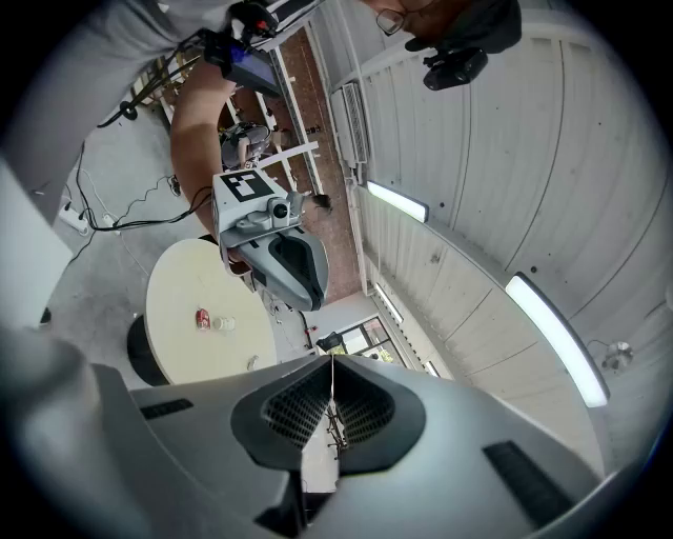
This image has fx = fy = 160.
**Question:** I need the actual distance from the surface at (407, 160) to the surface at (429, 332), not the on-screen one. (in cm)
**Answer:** 304cm

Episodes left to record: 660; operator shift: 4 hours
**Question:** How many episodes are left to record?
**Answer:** 660 episodes

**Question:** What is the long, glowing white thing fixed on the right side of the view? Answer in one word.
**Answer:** Light

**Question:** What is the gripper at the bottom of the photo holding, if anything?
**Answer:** It isn't holding anything.

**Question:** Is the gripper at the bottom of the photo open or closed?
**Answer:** Closed, or nearly so

